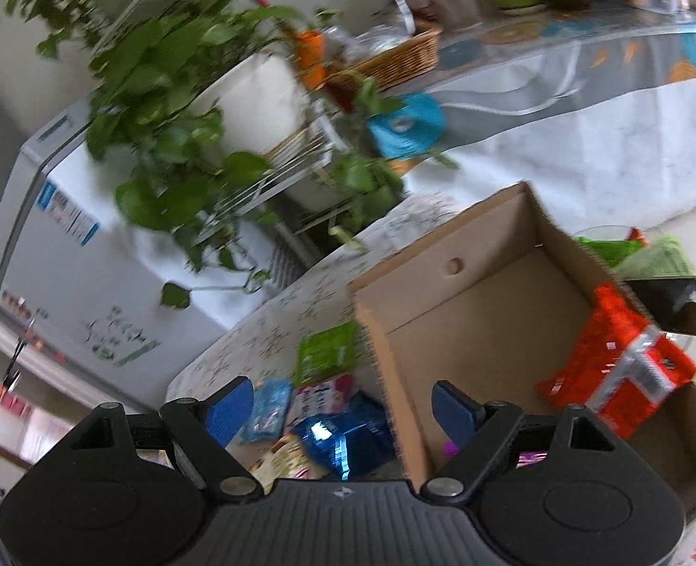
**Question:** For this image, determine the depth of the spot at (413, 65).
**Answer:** 0.437 m

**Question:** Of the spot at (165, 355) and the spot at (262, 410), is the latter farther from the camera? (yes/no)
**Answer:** No

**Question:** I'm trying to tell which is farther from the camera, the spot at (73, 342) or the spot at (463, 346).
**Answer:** The spot at (73, 342)

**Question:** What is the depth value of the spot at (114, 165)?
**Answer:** 0.428 m

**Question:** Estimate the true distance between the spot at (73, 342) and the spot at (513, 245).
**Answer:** 0.845 m

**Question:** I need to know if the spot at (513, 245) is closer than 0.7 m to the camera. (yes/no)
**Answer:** Yes

